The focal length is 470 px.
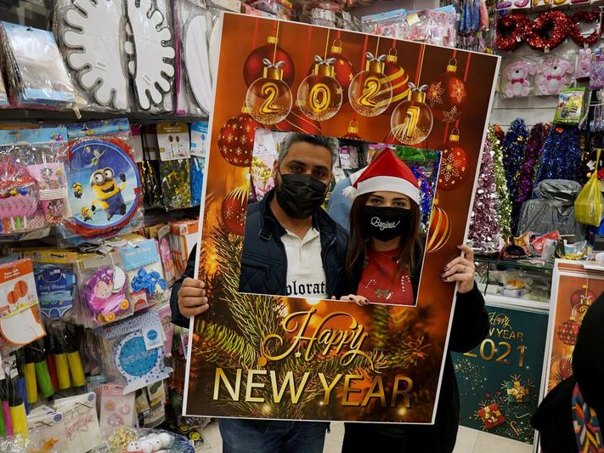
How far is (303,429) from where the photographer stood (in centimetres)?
114

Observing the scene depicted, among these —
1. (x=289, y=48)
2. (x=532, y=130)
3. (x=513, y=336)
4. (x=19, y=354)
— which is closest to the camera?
(x=289, y=48)

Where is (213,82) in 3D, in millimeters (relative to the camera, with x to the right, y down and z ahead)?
(-163, -266, 864)

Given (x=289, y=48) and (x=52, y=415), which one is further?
(x=52, y=415)

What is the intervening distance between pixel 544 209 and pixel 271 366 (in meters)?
3.70

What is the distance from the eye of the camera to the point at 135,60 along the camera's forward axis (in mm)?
1789

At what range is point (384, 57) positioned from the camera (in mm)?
895

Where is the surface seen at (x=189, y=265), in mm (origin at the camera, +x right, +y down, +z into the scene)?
(-248, 86, 1033)

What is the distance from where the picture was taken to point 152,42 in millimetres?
1849

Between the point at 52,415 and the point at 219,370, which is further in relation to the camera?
the point at 52,415

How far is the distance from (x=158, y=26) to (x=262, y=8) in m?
0.86

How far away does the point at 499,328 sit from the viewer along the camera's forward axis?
2573 mm

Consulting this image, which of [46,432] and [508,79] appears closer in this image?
[46,432]

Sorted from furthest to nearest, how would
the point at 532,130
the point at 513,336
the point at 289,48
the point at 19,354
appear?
1. the point at 532,130
2. the point at 513,336
3. the point at 19,354
4. the point at 289,48

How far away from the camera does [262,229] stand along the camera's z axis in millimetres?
926

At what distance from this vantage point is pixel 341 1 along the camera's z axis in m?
3.06

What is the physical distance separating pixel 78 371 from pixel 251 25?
63.2 inches

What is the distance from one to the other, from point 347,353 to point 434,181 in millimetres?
394

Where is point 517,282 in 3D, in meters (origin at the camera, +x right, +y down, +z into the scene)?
(1.19, 0.31, 2.60)

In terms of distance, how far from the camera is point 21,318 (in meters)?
1.54

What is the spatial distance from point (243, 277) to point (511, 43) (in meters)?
4.54

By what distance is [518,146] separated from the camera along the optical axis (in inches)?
175

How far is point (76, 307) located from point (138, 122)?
89 cm
